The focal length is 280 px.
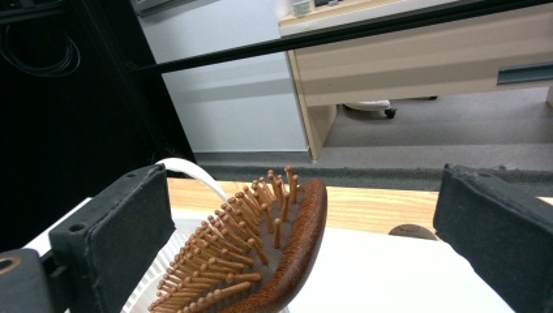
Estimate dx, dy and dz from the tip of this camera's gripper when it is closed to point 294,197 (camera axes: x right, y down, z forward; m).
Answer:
(0.000, 0.012, 0.017)

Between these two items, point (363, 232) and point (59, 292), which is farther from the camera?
point (363, 232)

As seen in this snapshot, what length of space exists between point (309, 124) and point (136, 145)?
3.004ft

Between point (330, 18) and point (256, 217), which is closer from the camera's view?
point (256, 217)

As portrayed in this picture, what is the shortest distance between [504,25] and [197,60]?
1.08 meters

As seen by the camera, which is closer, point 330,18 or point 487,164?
point 330,18

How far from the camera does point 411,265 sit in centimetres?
25.8

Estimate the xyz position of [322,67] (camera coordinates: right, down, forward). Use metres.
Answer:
(0.209, -0.397, 1.259)

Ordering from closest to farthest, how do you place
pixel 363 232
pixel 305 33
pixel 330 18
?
pixel 363 232 → pixel 305 33 → pixel 330 18

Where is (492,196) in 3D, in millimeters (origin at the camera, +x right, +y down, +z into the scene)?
(54, 10, 71)

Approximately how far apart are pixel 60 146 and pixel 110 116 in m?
0.25

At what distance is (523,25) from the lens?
935 mm

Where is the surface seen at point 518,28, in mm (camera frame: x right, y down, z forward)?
(811, -429, 942)

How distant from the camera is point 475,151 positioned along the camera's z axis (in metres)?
1.28

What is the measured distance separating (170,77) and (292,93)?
0.71 metres

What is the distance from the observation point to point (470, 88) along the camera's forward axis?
3.627 ft

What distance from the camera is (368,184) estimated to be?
1.28 meters

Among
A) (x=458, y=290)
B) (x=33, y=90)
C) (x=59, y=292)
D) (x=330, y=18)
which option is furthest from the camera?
(x=33, y=90)

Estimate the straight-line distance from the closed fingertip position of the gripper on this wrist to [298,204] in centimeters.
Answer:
2.6

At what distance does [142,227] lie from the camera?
0.08 metres

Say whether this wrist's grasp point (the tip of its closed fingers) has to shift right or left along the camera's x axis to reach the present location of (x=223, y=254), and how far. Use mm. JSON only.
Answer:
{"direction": "left", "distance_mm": 28}

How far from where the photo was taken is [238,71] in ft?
4.58

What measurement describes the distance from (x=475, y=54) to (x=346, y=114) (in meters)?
0.92

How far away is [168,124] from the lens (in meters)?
1.44

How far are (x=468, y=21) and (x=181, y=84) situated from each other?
1.33m

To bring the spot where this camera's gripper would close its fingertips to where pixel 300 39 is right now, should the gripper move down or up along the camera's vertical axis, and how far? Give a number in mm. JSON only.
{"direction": "up", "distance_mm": 386}

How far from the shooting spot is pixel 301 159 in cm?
156.0
